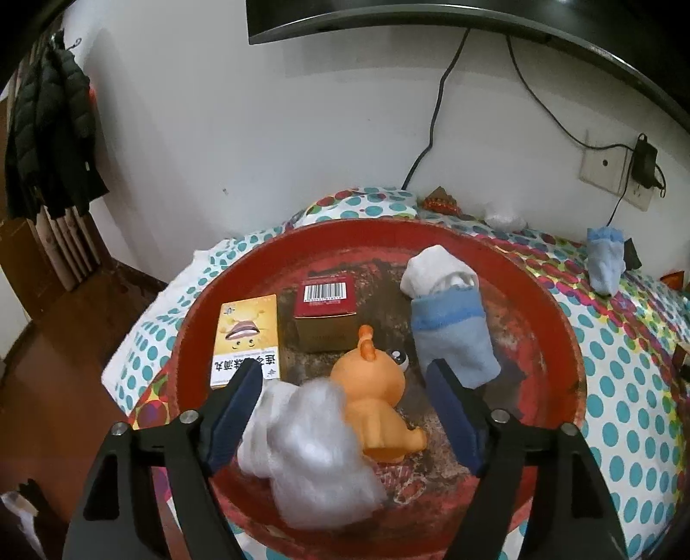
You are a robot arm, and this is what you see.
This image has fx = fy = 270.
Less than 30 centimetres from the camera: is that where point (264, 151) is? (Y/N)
N
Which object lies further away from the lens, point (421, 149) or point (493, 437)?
point (421, 149)
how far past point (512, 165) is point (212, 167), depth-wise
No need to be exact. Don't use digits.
twenty-four centimetres
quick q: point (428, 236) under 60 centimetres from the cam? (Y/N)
Y
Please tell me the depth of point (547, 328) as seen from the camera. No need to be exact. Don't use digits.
nineteen centimetres
